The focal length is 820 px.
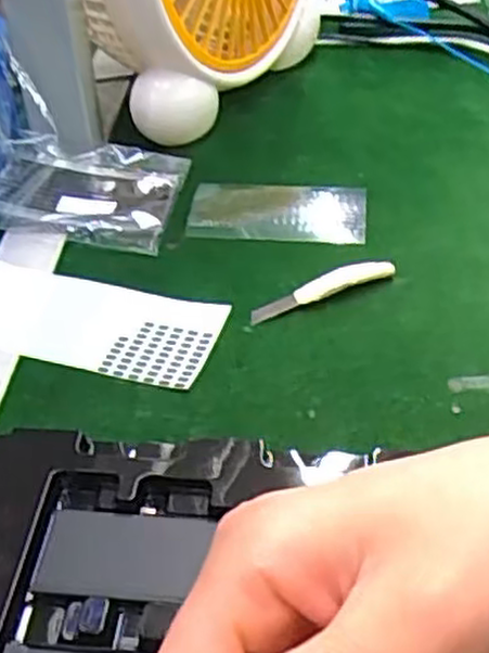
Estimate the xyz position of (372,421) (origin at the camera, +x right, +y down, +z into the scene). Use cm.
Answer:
(6.1, 4.5, 38.9)

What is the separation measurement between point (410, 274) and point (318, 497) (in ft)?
0.96

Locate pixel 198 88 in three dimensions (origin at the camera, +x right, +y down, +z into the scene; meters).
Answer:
(-0.030, -0.158, 0.562)

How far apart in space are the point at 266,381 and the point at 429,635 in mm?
247

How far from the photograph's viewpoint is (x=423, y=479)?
0.19 meters

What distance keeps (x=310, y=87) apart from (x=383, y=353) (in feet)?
0.93

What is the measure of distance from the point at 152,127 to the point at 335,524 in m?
0.43

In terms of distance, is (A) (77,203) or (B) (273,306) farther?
(A) (77,203)

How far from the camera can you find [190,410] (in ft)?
1.30

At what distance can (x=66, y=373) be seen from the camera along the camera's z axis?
415 mm

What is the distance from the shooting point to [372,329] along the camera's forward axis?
434 millimetres

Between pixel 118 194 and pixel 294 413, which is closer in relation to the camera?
pixel 294 413

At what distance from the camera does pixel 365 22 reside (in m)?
0.69

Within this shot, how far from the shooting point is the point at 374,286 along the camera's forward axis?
45.9cm

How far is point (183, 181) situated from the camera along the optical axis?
53.3 cm

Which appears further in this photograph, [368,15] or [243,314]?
[368,15]

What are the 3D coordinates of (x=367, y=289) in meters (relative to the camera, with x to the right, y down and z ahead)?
(0.068, -0.020, 0.456)

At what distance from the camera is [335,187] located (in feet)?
1.76

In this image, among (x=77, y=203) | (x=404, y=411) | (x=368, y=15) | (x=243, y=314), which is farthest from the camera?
(x=368, y=15)

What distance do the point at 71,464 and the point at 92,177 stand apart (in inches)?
10.35

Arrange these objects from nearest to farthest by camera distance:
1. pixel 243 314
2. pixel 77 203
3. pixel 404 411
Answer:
1. pixel 404 411
2. pixel 243 314
3. pixel 77 203

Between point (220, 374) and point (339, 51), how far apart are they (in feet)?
1.23

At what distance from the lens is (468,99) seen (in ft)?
2.02
